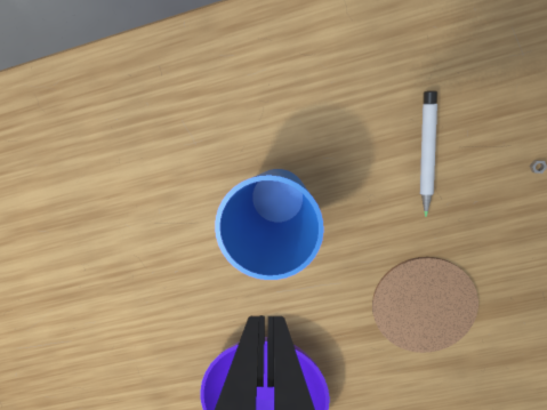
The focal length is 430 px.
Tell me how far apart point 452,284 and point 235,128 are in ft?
0.736

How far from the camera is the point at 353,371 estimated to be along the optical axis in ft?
1.285

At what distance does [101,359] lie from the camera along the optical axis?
40.8 centimetres

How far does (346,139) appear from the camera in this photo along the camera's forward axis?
34.4 cm

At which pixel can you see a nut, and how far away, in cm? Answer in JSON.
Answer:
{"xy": [541, 166], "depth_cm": 33.6}

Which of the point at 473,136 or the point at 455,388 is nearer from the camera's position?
the point at 473,136

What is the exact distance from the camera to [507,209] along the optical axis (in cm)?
34.8

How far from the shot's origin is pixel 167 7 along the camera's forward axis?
3.350ft

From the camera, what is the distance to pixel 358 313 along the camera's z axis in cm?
37.8

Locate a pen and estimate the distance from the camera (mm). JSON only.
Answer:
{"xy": [428, 147], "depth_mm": 331}

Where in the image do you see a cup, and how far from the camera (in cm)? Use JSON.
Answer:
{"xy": [270, 225], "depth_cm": 35.1}

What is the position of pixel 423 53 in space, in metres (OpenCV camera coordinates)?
(0.114, -0.116, 0.325)

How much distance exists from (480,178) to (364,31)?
148 mm

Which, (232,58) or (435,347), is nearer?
(232,58)

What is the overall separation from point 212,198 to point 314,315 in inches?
5.44

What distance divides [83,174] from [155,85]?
0.329 feet

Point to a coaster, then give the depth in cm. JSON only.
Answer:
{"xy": [425, 304], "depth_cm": 36.7}

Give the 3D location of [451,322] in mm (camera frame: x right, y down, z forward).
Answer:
(154, 102, 369)

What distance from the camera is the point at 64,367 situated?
41.3 centimetres

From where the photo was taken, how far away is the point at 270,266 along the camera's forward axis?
28.5 cm
